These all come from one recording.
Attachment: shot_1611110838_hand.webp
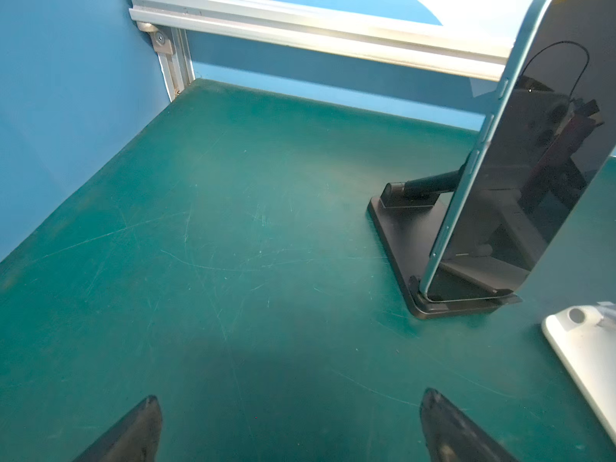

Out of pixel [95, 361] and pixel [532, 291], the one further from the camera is pixel [532, 291].
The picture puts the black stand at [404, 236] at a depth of 223 millimetres.
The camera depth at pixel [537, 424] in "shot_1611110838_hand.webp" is 153 millimetres.
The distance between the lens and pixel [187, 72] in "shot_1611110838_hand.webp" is 377 millimetres.
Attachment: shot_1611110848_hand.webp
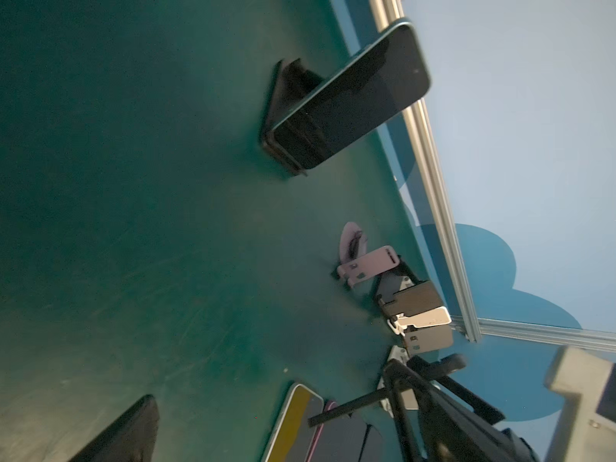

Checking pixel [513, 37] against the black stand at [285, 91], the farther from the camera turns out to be pixel [513, 37].
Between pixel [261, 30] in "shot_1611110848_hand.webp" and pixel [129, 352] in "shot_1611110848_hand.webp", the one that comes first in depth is pixel [129, 352] in "shot_1611110848_hand.webp".
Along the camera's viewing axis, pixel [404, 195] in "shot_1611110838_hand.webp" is 241 millimetres out.
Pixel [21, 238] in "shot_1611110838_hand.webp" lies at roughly 207 millimetres from the camera.
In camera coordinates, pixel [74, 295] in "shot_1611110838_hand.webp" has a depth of 164 millimetres.
